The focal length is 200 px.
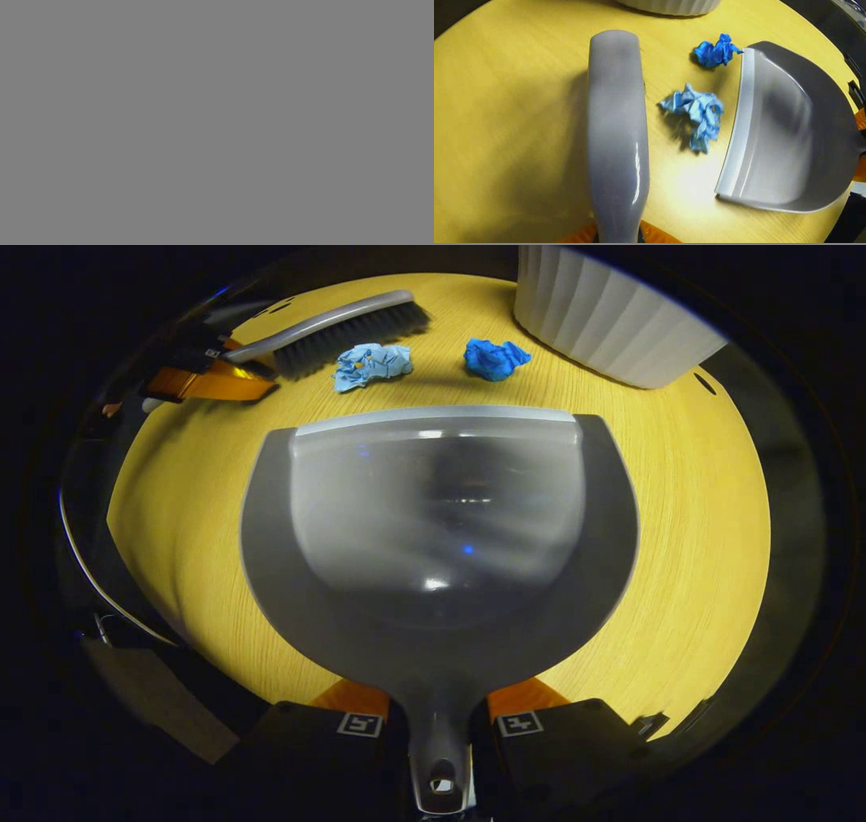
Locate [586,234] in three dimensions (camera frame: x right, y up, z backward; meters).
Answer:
(-0.039, -0.084, -0.104)

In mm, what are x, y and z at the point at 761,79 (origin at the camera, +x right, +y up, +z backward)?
(145, 63, -220)

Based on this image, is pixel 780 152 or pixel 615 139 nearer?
pixel 615 139

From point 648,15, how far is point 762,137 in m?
0.226

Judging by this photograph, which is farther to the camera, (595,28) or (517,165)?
(595,28)

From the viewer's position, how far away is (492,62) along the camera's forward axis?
0.176 m

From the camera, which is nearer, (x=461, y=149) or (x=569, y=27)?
(x=461, y=149)

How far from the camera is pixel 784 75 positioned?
0.232m

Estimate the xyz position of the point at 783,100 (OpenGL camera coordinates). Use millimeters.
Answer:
(176, 35, -215)

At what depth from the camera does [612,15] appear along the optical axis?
0.232m

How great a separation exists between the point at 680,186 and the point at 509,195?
0.505 ft

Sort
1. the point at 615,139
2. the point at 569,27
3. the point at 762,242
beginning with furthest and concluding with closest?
the point at 569,27, the point at 762,242, the point at 615,139

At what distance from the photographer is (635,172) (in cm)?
10.6

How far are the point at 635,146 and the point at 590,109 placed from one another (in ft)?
0.119

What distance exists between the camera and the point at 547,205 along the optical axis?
0.136 m

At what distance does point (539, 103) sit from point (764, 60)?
288 mm

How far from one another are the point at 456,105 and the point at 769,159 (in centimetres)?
35.9

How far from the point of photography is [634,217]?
10.0 cm

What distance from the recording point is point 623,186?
0.102 metres

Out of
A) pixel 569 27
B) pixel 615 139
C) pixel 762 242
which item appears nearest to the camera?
pixel 615 139

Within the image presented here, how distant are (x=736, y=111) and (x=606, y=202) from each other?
0.165 m

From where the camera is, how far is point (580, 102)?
0.178m

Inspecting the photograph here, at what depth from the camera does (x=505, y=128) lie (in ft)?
0.499
